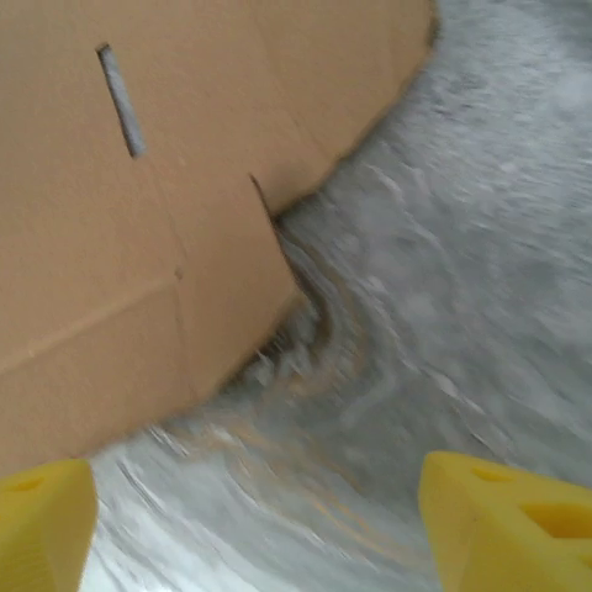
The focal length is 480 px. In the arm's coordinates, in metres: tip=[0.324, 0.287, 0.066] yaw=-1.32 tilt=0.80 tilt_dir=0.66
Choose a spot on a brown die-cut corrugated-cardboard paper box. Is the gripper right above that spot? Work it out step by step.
Brown die-cut corrugated-cardboard paper box: pixel (62, 289)
Spot straight below the gripper: (320, 463)
Offset right in the picture: about -0.096 m
Offset up in the picture: about 0.062 m
Picture right, in the arm's axes = (cos(yaw), sin(yaw)) = (cos(-1.32), sin(-1.32)) = (0.248, -0.969)
Picture up, in the arm's axes = (-sin(yaw), cos(yaw)) = (0.969, 0.248)
Move = offset right * picture right + offset up * picture up = -0.096 * (0.248, -0.969) + 0.062 * (0.969, 0.248) = (0.036, 0.108) m
Target = tip + move = (0.324, 0.287) + (0.036, 0.108) = (0.360, 0.395) m
Length of the move = sqrt(0.036^2 + 0.108^2) = 0.114 m
Lined up (within 0.02 m)? 0.114 >= 0.02, so no
